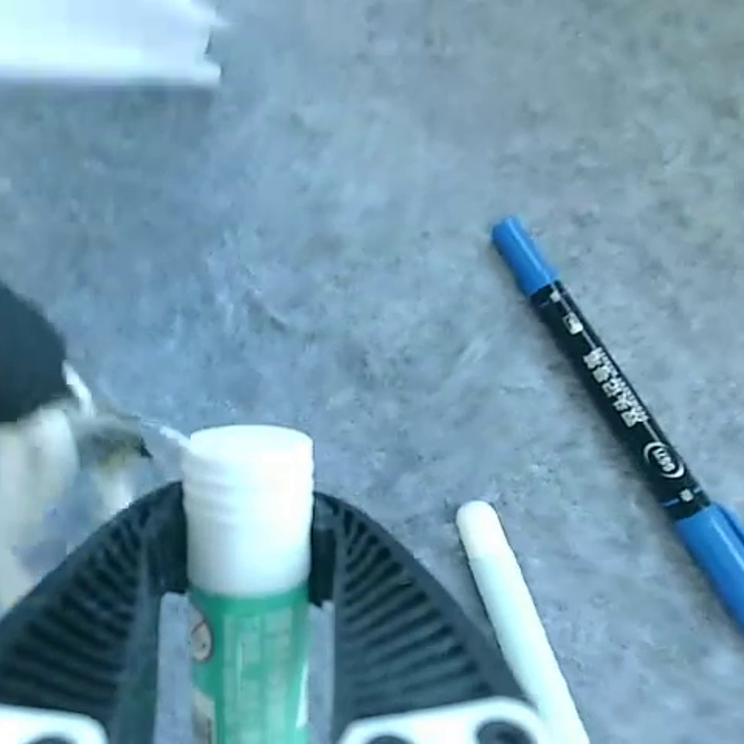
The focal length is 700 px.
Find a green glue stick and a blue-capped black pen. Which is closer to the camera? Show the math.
Green glue stick: at (247, 513), depth ~ 10.9 cm
Blue-capped black pen: at (614, 396), depth ~ 19.9 cm
Comparison: 10.9 < 19.9
Closer to the camera: green glue stick
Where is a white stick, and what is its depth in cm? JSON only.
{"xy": [513, 622], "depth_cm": 18.4}
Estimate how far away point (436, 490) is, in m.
0.199
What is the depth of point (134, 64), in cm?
24.1
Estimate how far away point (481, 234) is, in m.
0.224
